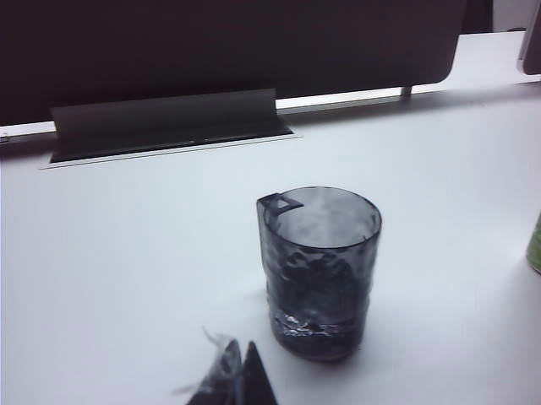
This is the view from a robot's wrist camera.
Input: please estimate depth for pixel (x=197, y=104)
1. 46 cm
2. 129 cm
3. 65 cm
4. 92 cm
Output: 3.
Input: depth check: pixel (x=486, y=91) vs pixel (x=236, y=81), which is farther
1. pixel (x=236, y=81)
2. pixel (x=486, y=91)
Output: 2.
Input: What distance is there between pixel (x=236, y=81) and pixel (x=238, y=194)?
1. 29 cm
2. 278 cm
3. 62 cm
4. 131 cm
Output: 1.
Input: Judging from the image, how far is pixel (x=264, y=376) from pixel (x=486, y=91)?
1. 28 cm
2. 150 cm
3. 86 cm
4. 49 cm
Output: 3.
